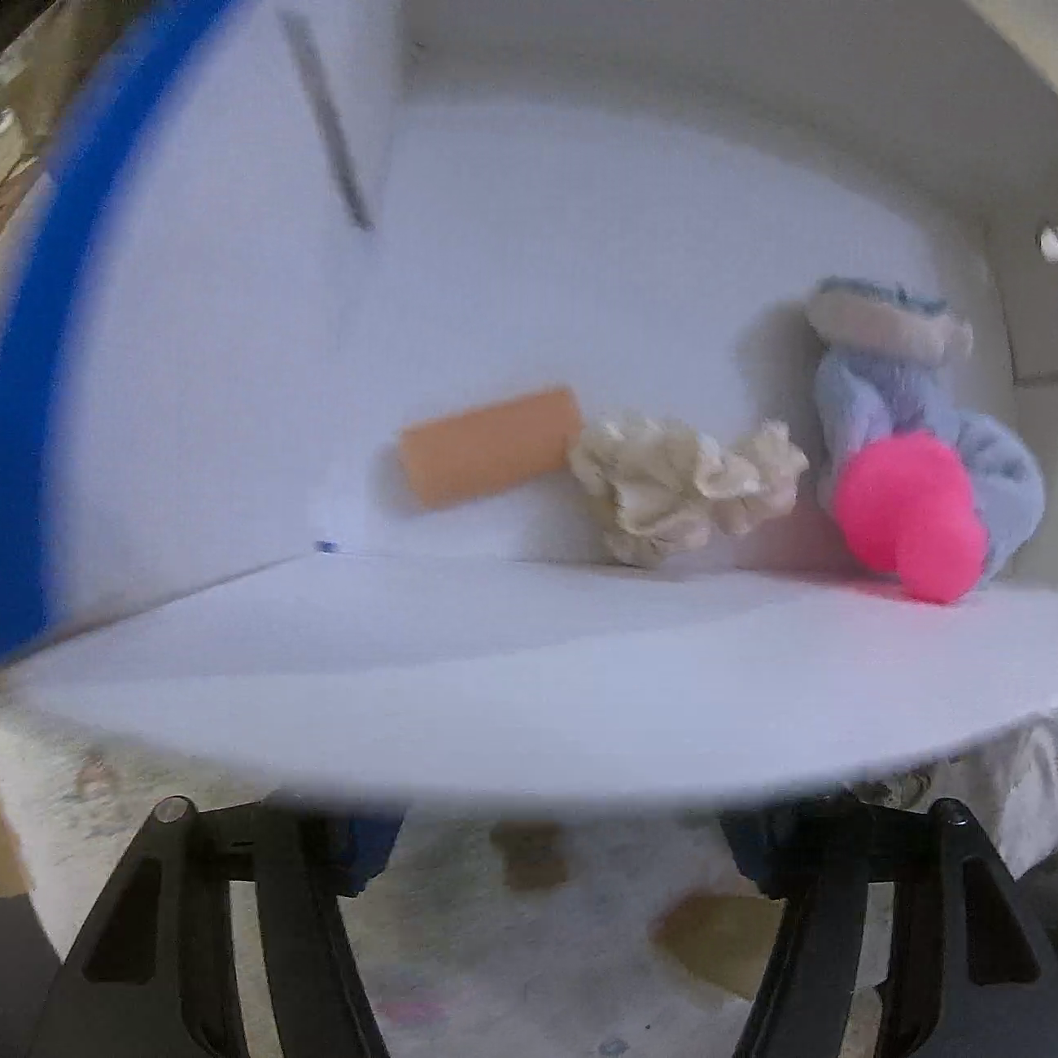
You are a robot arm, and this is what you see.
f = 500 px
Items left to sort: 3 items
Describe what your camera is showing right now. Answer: A white box-like container holds an orange block, a crumpled cream item, a bright pink rounded object and a pale blue-grey soft item, with two black gripper fingers over a stained, patterned surface below.
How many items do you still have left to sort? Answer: I have 3 items left to sort.
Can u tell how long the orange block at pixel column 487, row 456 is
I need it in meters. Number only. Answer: 0.051
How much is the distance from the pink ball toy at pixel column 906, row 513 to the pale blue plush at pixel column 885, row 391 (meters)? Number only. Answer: 0.046
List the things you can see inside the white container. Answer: Orange block, crumpled cream item, bright pink object, pale blue-grey fabric item, small pale piece
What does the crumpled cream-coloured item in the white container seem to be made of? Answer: It seems to be made of soft, gathered fabric.
